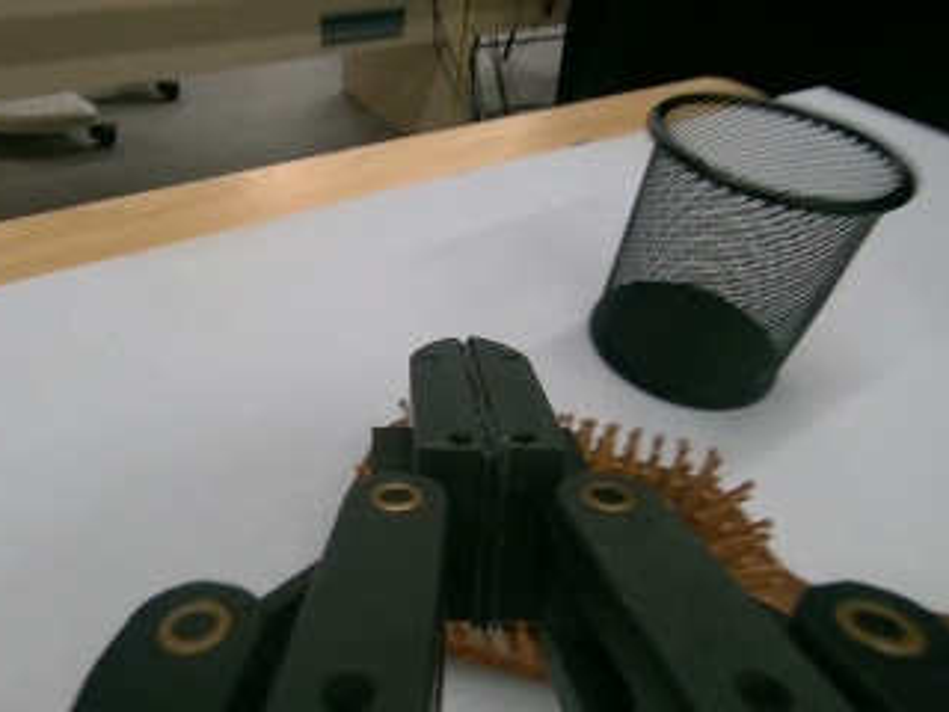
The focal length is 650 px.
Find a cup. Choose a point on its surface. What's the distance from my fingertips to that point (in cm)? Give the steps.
Where the fingertips would meet: pixel (453, 399), depth ≈ 11.4 cm
Cup: pixel (769, 188), depth ≈ 19.8 cm
Forward = object depth - fingertip depth = 19.8 - 11.4 = 8.4 cm
Right of the fingertips ≈ 10.5 cm
Down from the fingertips ≈ -5.9 cm
Straight-line distance = √(forward² + right² + down²) = √(8.4² + 10.5² + (-5.9)²) = 14.7 cm
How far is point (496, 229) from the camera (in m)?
0.36
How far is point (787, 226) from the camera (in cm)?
20.5
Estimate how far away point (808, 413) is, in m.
0.27
